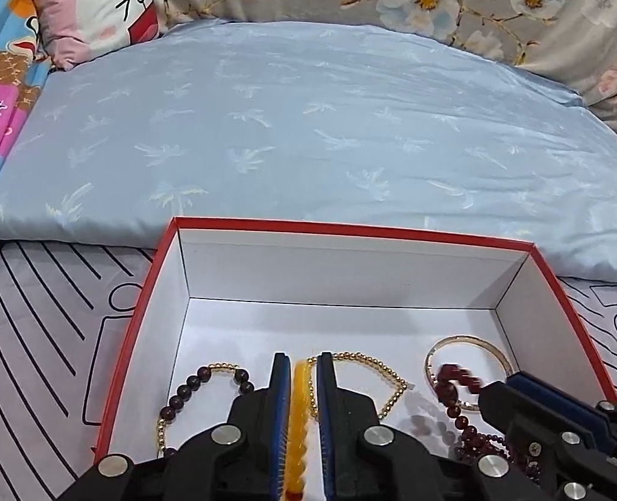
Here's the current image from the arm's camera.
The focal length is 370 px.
farther from viewpoint the red-rimmed white box near column 158, row 310 vs point column 341, row 495 - the red-rimmed white box near column 158, row 310
the light blue quilt near column 303, row 129 depth - 0.36 m
the red-rimmed white box near column 158, row 310–the light blue quilt near column 303, row 129 distance - 0.26 m
point column 173, row 281 vs point column 427, row 49 nearer - point column 173, row 281
Euclidean distance point column 554, row 202 to point column 348, row 166 - 0.23 m
point column 348, row 166 observed depth - 0.32 m
spatial distance point column 341, row 495 to point column 427, row 49 - 0.97 m
